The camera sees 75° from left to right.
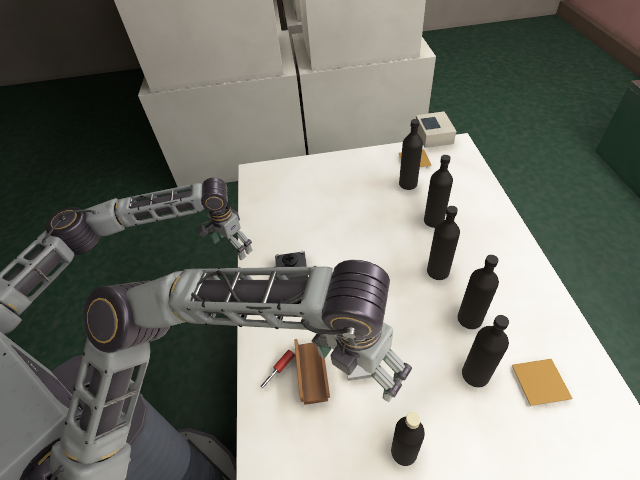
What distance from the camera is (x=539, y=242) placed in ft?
8.533

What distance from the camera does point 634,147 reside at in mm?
2765

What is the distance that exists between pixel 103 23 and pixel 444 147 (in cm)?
402.0

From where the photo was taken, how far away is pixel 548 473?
1042 mm

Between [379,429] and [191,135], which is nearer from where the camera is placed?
[379,429]

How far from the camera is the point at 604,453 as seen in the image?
106.2cm

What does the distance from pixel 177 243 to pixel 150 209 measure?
1743 mm

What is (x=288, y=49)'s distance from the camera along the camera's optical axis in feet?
9.475

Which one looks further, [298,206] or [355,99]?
[355,99]

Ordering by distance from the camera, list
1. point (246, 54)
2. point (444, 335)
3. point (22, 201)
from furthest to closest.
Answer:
point (22, 201), point (246, 54), point (444, 335)

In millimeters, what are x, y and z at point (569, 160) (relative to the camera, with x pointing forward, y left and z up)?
(3086, -1844, 588)

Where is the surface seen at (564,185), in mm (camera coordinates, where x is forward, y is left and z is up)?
(2917, -1708, 381)

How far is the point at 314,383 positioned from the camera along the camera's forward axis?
1.213 meters

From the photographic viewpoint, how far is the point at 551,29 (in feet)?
14.791

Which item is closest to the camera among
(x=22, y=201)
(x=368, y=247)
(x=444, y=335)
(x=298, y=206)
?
(x=444, y=335)

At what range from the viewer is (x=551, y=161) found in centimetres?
309.4

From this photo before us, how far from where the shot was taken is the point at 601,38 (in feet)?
13.548

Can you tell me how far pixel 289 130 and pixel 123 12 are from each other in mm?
1178

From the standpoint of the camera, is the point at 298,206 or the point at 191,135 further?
the point at 191,135

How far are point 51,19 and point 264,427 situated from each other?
4760 millimetres

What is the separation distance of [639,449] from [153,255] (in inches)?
102.29

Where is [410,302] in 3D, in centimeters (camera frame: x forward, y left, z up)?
(139.8, -30.3, -20.9)

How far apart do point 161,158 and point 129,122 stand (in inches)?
29.08
